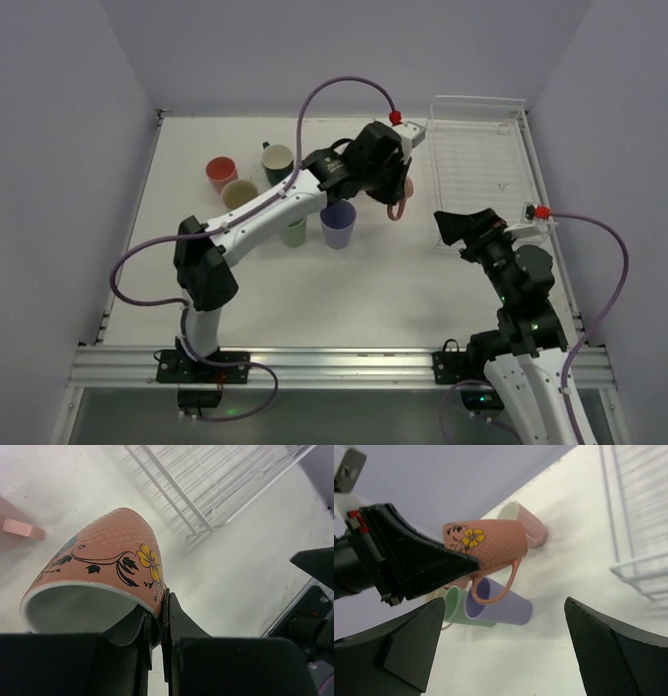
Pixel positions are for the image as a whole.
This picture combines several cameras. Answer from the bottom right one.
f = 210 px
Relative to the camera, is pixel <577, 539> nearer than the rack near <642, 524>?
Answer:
nope
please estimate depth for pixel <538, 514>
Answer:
55.4 centimetres
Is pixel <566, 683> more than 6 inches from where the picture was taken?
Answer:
yep
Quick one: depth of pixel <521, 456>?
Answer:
61.6 centimetres
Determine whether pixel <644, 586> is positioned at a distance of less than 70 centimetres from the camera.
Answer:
yep
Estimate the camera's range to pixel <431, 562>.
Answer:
21.6 centimetres
